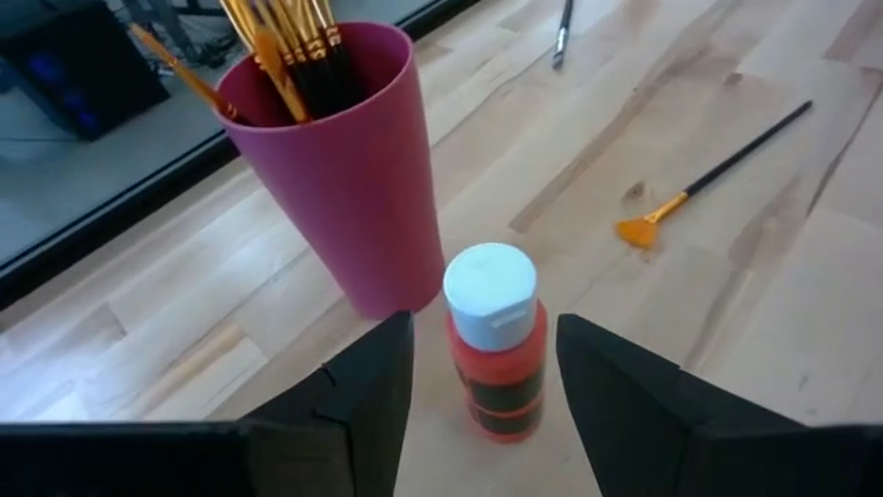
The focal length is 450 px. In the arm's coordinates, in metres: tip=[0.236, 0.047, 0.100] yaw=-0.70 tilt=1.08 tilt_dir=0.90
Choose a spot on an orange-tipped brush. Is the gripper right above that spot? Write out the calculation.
Orange-tipped brush: pixel (711, 174)
Where the gripper would land: (488, 465)
Gap right in the picture ~ 0.147 m
Gap up in the picture ~ 0.158 m
Picture right, in the arm's axes = (cos(yaw), sin(yaw)) = (cos(-0.70), sin(-0.70)) = (0.765, -0.644)
Picture up, in the arm's axes = (-sin(yaw), cos(yaw)) = (0.644, 0.765)
Move = gap right * picture right + gap up * picture up = 0.147 * (0.765, -0.644) + 0.158 * (0.644, 0.765) = (0.214, 0.026) m
Target = tip + move = (0.236, 0.047) + (0.214, 0.026) = (0.450, 0.073) m
Distance to move = sqrt(0.214**2 + 0.026**2) = 0.216 m
Lined up (within 0.02 m)? 0.216 >= 0.02, so no
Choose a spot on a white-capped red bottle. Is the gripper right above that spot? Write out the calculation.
White-capped red bottle: pixel (493, 338)
Where the gripper would land: (488, 465)
Gap right in the picture ~ 0.003 m
Gap up in the picture ~ 0.009 m
Picture right, in the arm's axes = (cos(yaw), sin(yaw)) = (cos(-0.70), sin(-0.70)) = (0.765, -0.644)
Picture up, in the arm's axes = (-sin(yaw), cos(yaw)) = (0.644, 0.765)
Move = gap right * picture right + gap up * picture up = 0.003 * (0.765, -0.644) + 0.009 * (0.644, 0.765) = (0.008, 0.005) m
Target = tip + move = (0.236, 0.047) + (0.008, 0.005) = (0.244, 0.052) m
Distance to move = sqrt(0.008**2 + 0.005**2) = 0.009 m
Lined up (within 0.02 m)? 0.009 < 0.02, so yes
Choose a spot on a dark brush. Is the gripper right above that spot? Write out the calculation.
Dark brush: pixel (564, 28)
Where the gripper would land: (488, 465)
Gap right in the picture ~ 0.096 m
Gap up in the picture ~ 0.370 m
Picture right, in the arm's axes = (cos(yaw), sin(yaw)) = (cos(-0.70), sin(-0.70)) = (0.765, -0.644)
Picture up, in the arm's axes = (-sin(yaw), cos(yaw)) = (0.644, 0.765)
Move = gap right * picture right + gap up * picture up = 0.096 * (0.765, -0.644) + 0.370 * (0.644, 0.765) = (0.312, 0.221) m
Target = tip + move = (0.236, 0.047) + (0.312, 0.221) = (0.548, 0.268) m
Distance to move = sqrt(0.312**2 + 0.221**2) = 0.382 m
Lined up (within 0.02 m)? 0.382 >= 0.02, so no
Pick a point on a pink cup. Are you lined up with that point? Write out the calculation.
Pink cup: pixel (338, 164)
Where the gripper would land: (488, 465)
Gap right in the picture ~ -0.046 m
Gap up in the picture ~ 0.067 m
Picture right, in the arm's axes = (cos(yaw), sin(yaw)) = (cos(-0.70), sin(-0.70)) = (0.765, -0.644)
Picture up, in the arm's axes = (-sin(yaw), cos(yaw)) = (0.644, 0.765)
Move = gap right * picture right + gap up * picture up = -0.046 * (0.765, -0.644) + 0.067 * (0.644, 0.765) = (0.008, 0.081) m
Target = tip + move = (0.236, 0.047) + (0.008, 0.081) = (0.244, 0.128) m
Distance to move = sqrt(0.008**2 + 0.081**2) = 0.081 m
Lined up (within 0.02 m)? 0.081 >= 0.02, so no
